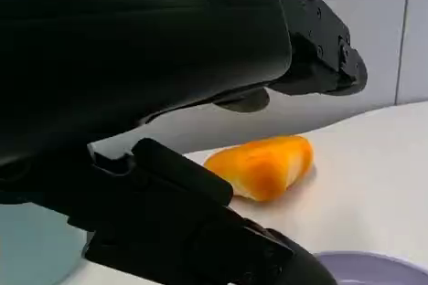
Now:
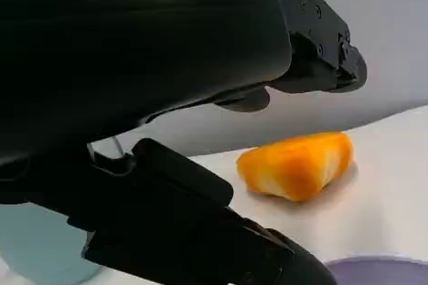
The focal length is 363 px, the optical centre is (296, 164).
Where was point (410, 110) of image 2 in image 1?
[363, 114]
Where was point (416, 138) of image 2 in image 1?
[369, 140]
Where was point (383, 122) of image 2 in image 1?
[339, 125]
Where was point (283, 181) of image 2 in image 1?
[250, 182]
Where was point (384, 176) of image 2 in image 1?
[341, 176]
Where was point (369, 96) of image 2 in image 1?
[325, 100]
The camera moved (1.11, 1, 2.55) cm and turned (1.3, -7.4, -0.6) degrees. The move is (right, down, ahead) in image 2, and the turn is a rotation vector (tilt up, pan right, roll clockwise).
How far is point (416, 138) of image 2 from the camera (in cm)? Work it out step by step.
In image 1: (369, 140)
Lens distortion: small
Corrected for the turn = (369, 140) rotated by (-1.3, 7.4, 0.6) degrees = (419, 149)
Disparity in y = 149 - 138 = 11 px
Pixels from centre = 149 - 164 = -15 px
Depth = (focal length · move down - pixels from centre · move ahead) / disparity = (363 · 1 - (-15) · 2.55) / 11 = (363 - (-38.25)) / 11 = 401.25 / 11 = 36.5 cm
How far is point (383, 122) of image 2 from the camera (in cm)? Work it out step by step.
In image 1: (339, 125)
Lens distortion: small
Corrected for the turn = (339, 125) rotated by (-1.3, 7.4, 0.6) degrees = (388, 133)
Disparity in y = 133 - 122 = 11 px
Pixels from centre = 133 - 164 = -31 px
Depth = (focal length · move down - pixels from centre · move ahead) / disparity = (363 · 1 - (-31) · 2.55) / 11 = (363 - (-79.05)) / 11 = 442.05 / 11 = 40.2 cm
